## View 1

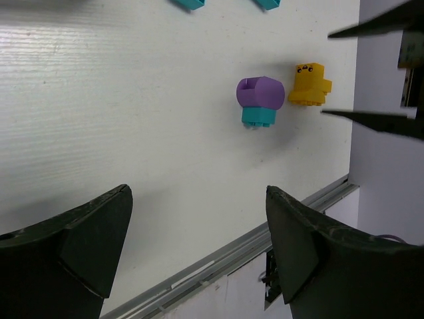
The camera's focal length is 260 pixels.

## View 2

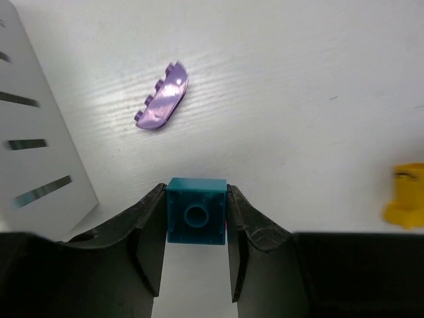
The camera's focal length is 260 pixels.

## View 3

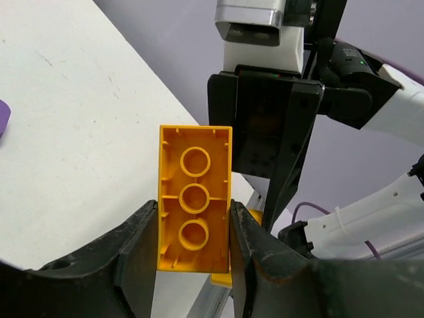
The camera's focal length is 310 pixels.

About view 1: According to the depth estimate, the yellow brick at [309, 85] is 16 inches from the camera.
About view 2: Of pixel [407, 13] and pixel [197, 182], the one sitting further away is pixel [407, 13].
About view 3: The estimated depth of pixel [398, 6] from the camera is 25 inches.
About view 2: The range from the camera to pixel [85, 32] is 9 inches.
